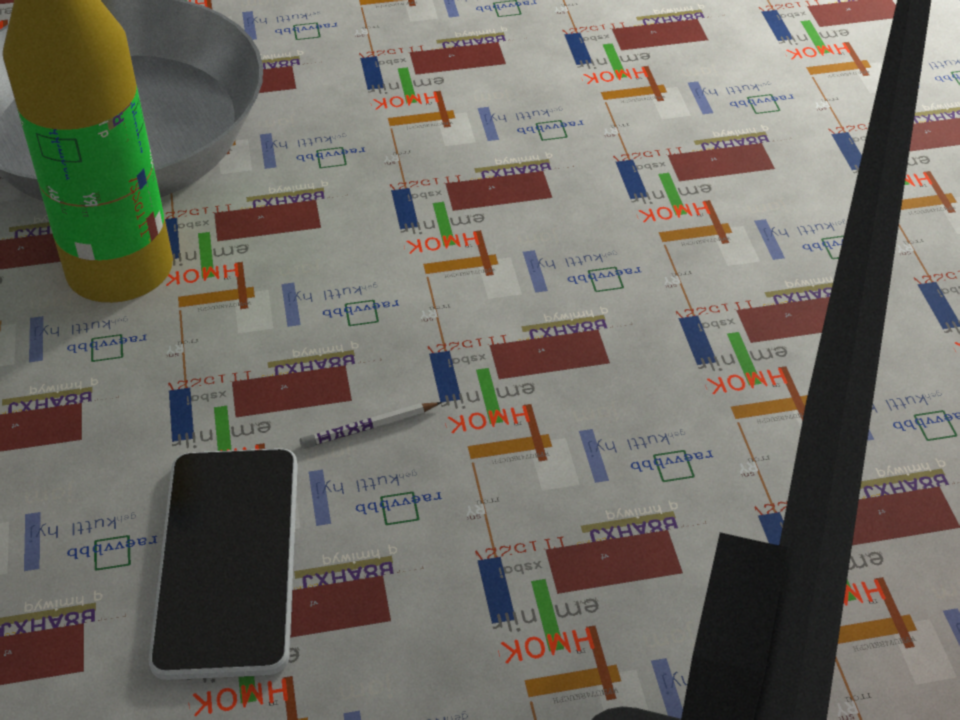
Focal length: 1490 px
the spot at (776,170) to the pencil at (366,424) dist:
39.4 cm
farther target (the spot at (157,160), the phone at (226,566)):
the spot at (157,160)
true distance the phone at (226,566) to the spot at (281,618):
5.1 cm
